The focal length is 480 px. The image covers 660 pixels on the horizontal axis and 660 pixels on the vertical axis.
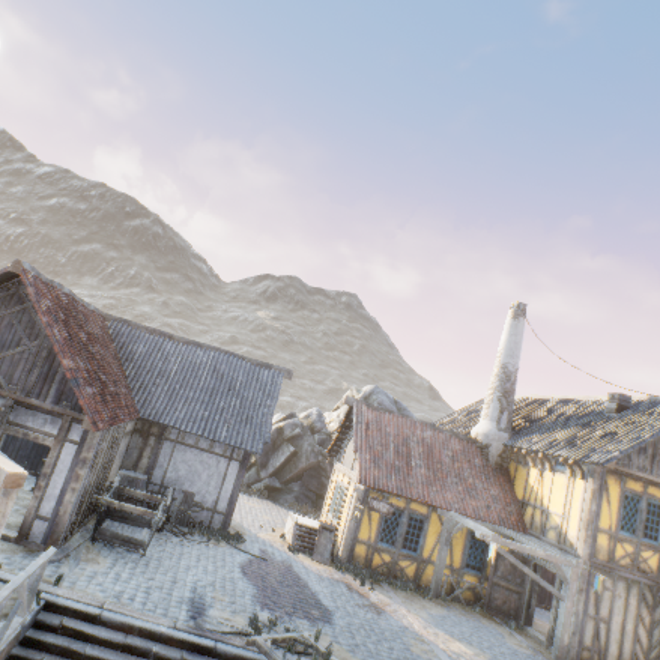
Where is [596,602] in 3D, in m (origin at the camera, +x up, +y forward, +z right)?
(-8.23, 16.25, 7.96)

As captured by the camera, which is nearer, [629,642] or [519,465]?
[629,642]

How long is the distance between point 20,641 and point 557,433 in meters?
18.0

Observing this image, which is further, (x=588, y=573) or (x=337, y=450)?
(x=337, y=450)

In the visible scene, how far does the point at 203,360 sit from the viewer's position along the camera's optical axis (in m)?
18.2

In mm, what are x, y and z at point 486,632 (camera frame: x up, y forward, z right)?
(-9294, 16182, 4689)

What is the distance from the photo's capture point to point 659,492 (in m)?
17.2

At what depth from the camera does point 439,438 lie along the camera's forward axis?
68.7ft

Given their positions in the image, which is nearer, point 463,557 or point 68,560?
point 68,560

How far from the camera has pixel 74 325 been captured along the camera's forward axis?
12606mm

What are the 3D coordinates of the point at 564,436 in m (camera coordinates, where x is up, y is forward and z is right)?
(-3.86, 19.02, 8.46)

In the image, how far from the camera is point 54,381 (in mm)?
10861

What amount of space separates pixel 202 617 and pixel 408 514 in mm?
9700

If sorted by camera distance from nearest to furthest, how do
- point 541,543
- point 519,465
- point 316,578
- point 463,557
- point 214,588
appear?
point 214,588 → point 316,578 → point 541,543 → point 463,557 → point 519,465

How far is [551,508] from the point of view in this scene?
716 inches

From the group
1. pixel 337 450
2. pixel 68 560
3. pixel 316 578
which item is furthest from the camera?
pixel 337 450

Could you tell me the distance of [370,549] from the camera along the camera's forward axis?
17963 millimetres

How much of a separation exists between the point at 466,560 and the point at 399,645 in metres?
6.82

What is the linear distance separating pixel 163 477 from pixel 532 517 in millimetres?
13371

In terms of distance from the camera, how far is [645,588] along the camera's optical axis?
1669cm

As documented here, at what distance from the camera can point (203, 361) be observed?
18.2 metres

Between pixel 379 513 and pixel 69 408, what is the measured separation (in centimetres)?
1129

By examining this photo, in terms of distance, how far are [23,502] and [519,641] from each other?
15586mm
